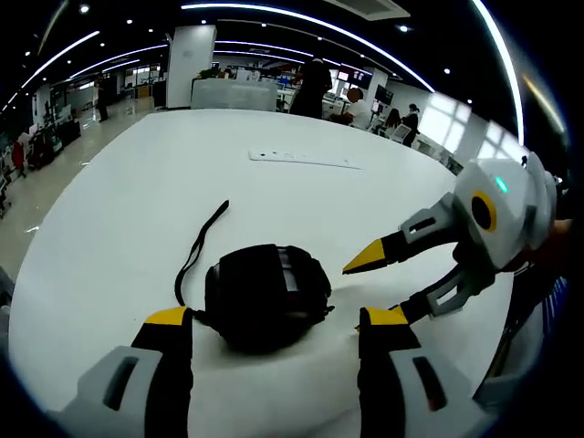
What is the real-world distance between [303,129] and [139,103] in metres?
5.00

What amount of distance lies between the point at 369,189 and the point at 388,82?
759.8cm

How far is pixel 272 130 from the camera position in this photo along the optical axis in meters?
0.58

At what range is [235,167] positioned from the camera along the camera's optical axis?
348mm

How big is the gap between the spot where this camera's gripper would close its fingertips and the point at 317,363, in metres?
0.07

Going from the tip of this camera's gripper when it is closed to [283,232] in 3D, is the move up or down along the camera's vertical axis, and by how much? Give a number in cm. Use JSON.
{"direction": "up", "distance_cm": 4.8}

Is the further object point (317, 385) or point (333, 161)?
point (333, 161)

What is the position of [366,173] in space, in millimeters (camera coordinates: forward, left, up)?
(475, -223, 136)

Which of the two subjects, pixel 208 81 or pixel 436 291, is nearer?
pixel 436 291

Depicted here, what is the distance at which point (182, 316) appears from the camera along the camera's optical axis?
86 millimetres

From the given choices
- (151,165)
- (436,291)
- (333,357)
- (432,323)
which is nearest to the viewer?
(436,291)

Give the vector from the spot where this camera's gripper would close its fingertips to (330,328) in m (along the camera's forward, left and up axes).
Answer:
(0.047, -0.042, -0.041)

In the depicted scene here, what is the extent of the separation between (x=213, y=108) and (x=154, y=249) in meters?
0.87

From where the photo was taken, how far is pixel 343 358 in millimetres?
140

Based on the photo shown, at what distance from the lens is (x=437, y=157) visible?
394.1 cm

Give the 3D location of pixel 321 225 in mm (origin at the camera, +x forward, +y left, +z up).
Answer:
(270, -54, -2)

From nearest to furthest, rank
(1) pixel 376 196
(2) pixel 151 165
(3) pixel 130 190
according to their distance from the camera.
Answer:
1. (3) pixel 130 190
2. (2) pixel 151 165
3. (1) pixel 376 196

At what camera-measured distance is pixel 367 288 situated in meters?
0.20

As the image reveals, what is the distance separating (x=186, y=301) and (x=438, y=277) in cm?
35.9

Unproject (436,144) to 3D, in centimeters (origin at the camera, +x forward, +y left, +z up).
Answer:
(392.7, -443.2, 230.6)

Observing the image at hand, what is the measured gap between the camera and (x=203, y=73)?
2410 mm

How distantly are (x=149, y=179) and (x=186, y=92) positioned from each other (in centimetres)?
476.8

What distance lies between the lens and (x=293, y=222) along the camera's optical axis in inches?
10.41

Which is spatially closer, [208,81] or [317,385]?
[317,385]

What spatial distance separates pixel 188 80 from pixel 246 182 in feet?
15.92

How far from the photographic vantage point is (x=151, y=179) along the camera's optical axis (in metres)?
0.27

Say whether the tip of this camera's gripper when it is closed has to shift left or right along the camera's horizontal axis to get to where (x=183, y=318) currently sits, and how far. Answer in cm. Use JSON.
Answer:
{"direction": "left", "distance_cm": 5.7}
